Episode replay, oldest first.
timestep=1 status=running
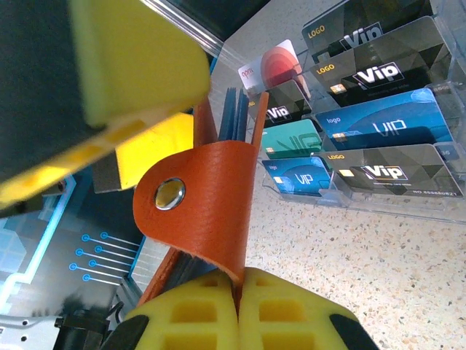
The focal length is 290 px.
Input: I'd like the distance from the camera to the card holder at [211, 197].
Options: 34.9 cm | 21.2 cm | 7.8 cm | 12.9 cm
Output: 7.8 cm
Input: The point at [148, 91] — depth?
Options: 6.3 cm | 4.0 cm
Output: 6.3 cm
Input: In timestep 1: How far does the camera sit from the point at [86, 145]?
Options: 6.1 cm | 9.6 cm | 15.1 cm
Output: 6.1 cm
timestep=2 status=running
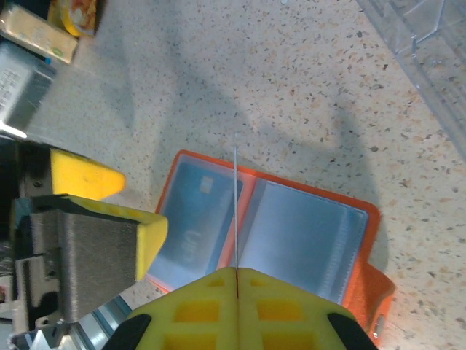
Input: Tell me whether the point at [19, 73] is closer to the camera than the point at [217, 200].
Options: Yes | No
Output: Yes
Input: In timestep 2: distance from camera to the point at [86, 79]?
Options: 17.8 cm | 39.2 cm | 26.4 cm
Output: 39.2 cm
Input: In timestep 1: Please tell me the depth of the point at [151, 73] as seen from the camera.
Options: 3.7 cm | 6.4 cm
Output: 6.4 cm
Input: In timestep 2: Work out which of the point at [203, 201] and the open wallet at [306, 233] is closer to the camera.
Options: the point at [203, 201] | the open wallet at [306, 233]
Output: the open wallet at [306, 233]
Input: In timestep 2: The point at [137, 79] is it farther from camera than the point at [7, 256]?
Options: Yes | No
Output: Yes
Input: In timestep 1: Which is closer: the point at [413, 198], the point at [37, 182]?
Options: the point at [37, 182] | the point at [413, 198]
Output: the point at [37, 182]
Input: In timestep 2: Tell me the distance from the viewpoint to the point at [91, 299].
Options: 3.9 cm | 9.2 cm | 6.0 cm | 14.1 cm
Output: 14.1 cm
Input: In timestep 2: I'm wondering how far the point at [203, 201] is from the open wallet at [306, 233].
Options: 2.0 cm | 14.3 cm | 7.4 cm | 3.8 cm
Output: 7.4 cm
